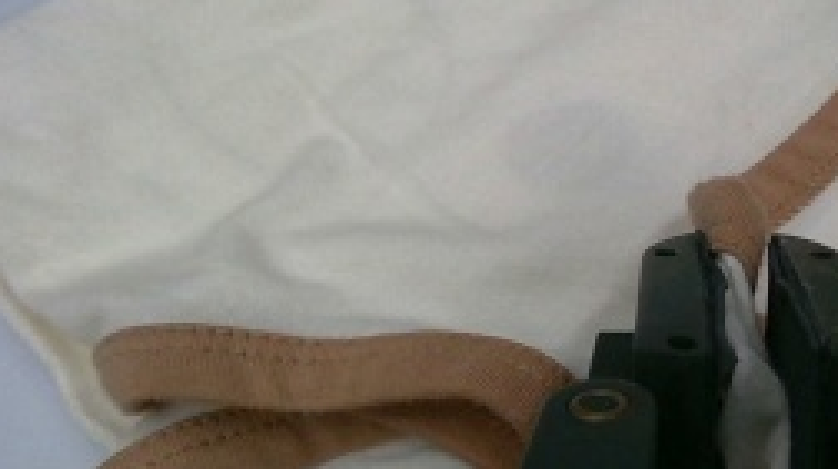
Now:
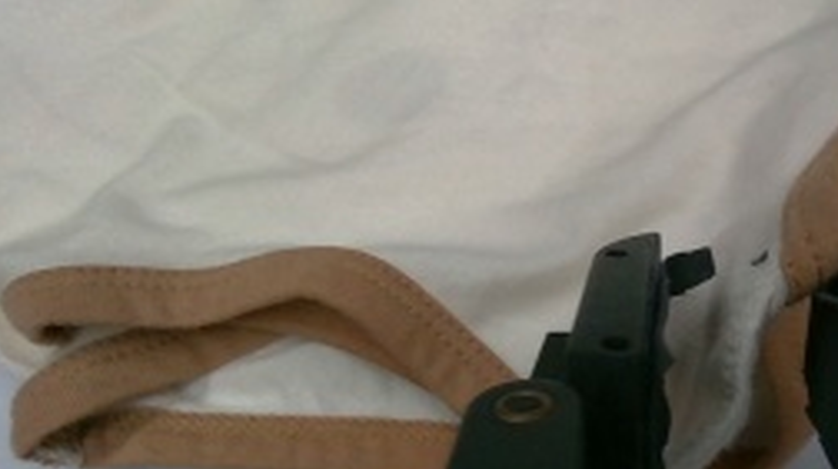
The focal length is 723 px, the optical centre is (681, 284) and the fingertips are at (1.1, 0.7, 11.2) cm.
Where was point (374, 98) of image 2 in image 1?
[547, 153]
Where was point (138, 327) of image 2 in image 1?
[248, 407]
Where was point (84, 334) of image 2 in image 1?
[182, 406]
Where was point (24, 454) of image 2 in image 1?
out of view
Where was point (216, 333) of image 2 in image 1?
[333, 420]
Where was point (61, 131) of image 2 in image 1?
[188, 138]
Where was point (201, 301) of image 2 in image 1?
[325, 381]
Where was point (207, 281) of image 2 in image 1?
[335, 356]
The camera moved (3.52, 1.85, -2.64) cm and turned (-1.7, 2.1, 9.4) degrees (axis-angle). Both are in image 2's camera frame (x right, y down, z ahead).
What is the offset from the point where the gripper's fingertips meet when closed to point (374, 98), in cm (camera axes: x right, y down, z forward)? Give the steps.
Match in image 1: (547, 153)
Lens distortion: small
Corrected for the turn = (547, 153) rotated by (1.7, -2.1, -9.4) degrees = (497, 156)
Shift in x = 497 - 374 = 123 px
Pixels from centre = 497 - 681 = -184 px
Depth = (focal length · move right - pixels from centre · move ahead) / shift = (723 · 3.52 - (-184) · (-2.64)) / 123 = (2544.96 - 485.76) / 123 = 2059.2 / 123 = 16.7 cm
Right of the camera = (x - centre x) · depth / focal length = (374 - 681) · 16.7 / 723 = -7.1 cm
Down from the camera = (y - centre y) · depth / focal length = (98 - 284) · 16.7 / 723 = -4.3 cm
Offset = (right, down, depth) - fingertips = (-7.1, -4.3, 16.7) - (1.1, 0.7, 11.2) = (-8.2, -5.0, 5.5) cm
Would the fingertips close on that exact spot? no
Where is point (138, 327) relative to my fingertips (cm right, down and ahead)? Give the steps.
Match in image 1: (248, 407)
Lens distortion: small
Corrected for the turn = (248, 407) rotated by (1.7, -2.1, -9.4) degrees = (239, 460)
Shift in y = 460 - 327 = 133 px
Pixels from centre = 460 - 284 = 176 px
Depth = (focal length · move down - pixels from centre · move ahead) / shift = (723 · 1.85 - 176 · (-2.64)) / 133 = (1337.55 - (-464.64)) / 133 = 1802.19 / 133 = 13.6 cm
Right of the camera ≈ -10.4 cm
Down from the camera ≈ 0.8 cm
Offset = (right, down, depth) - fingertips = (-10.4, 0.8, 13.6) - (1.1, 0.7, 11.2) = (-11.5, 0.1, 2.4) cm
Would the fingertips close on that exact spot? no
